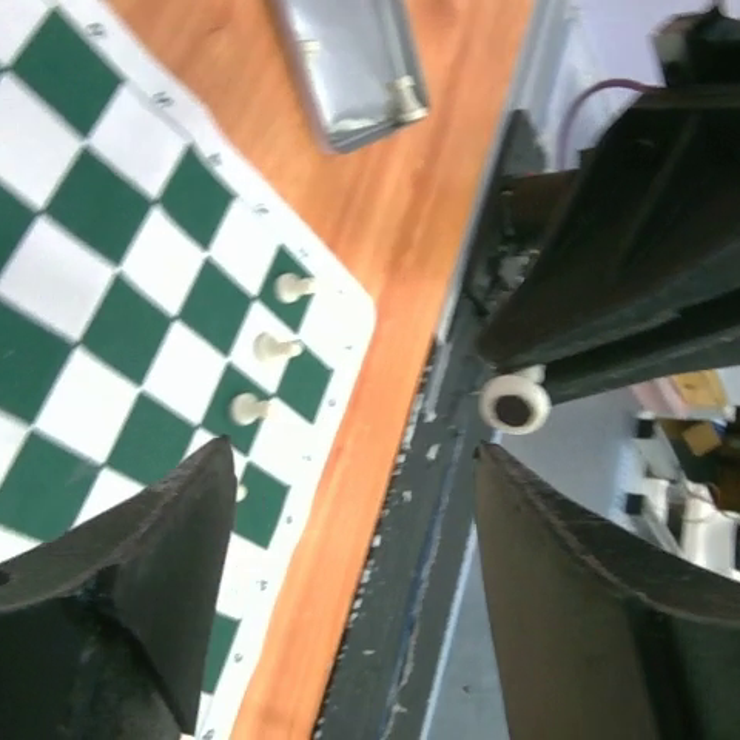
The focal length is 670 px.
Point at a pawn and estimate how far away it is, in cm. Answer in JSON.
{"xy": [273, 350], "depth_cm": 35.6}
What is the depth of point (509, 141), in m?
0.579
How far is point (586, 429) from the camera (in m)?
0.756
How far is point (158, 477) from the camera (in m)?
0.300
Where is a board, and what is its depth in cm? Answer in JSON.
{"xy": [0, 245], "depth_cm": 24.5}
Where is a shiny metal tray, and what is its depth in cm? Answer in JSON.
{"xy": [350, 47], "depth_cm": 40.5}
